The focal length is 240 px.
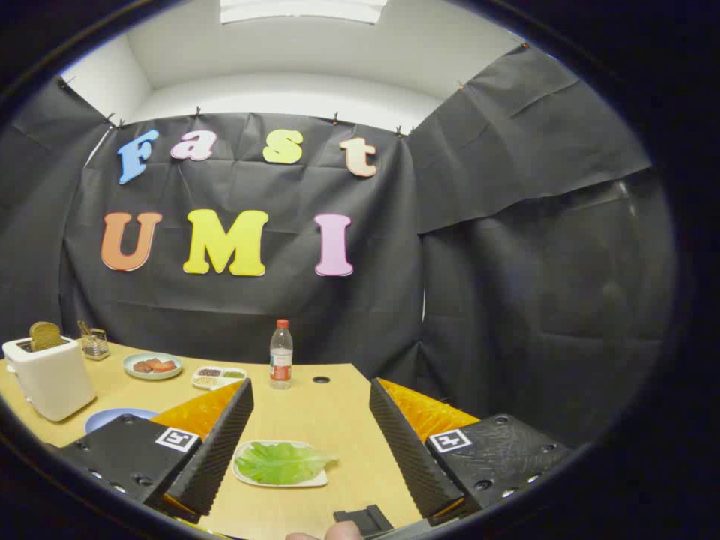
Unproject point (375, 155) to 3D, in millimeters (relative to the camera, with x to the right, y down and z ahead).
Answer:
(106, -703, 1166)

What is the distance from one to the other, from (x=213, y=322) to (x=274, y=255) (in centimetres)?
42.2

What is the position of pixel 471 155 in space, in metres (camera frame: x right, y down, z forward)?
(0.471, -0.520, 0.790)

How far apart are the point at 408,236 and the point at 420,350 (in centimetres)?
61.4

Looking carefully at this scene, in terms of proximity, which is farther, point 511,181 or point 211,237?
point 211,237

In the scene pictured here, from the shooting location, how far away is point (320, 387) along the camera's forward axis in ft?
2.03

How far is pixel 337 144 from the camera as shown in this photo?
1113 millimetres

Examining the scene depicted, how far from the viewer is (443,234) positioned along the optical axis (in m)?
0.99

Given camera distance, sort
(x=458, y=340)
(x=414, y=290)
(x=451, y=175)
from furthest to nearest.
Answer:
(x=414, y=290) > (x=451, y=175) > (x=458, y=340)

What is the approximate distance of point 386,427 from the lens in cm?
10.6

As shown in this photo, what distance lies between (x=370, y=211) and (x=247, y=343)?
0.86m

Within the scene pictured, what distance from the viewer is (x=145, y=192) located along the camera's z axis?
0.73 m

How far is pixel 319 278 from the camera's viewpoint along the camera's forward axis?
3.364 feet

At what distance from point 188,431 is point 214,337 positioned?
953 millimetres

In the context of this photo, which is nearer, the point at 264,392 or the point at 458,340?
the point at 264,392

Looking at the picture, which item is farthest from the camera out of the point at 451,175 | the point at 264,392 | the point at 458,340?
the point at 451,175

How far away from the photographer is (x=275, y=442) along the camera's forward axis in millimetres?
306

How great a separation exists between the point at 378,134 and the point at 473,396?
4.982 feet

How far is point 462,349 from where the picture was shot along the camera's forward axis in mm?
813

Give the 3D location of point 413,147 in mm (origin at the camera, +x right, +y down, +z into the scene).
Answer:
(334, -792, 1185)

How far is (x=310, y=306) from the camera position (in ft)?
3.28

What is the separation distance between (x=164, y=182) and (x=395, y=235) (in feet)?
3.80

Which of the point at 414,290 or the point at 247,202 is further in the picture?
the point at 414,290
